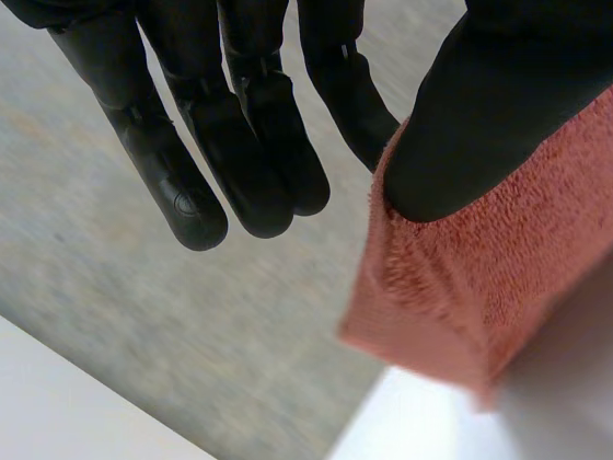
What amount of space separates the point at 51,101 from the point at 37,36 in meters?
0.089

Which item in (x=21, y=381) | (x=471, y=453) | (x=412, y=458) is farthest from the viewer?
(x=21, y=381)

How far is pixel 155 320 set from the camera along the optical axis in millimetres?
578

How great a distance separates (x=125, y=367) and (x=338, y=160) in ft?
1.330

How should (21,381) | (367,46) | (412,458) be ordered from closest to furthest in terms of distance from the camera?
(412,458), (21,381), (367,46)

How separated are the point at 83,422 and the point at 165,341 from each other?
131mm

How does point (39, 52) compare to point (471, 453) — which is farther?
point (39, 52)

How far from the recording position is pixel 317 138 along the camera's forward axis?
2.002 feet

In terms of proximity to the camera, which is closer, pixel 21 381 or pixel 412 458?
pixel 412 458

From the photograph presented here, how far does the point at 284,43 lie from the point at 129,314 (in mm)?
432

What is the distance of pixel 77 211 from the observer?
1.892ft

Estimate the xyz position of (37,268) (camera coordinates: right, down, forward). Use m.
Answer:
(-0.355, 0.051, 0.568)

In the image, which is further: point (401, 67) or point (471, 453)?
point (401, 67)

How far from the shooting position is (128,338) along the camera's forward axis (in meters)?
0.574

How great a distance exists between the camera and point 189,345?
1.904 ft

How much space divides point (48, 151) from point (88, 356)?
27.8cm

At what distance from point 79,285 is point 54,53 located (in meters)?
0.314

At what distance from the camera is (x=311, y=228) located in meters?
0.603

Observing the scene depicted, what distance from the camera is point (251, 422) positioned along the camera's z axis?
0.582 metres

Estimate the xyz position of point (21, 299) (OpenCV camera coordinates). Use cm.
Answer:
(-37.5, 9.2, 56.5)

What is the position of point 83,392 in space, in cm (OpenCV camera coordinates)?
(-28.2, 20.6, 53.9)

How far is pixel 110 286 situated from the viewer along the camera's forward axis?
22.64 inches

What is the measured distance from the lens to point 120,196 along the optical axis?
0.582 m
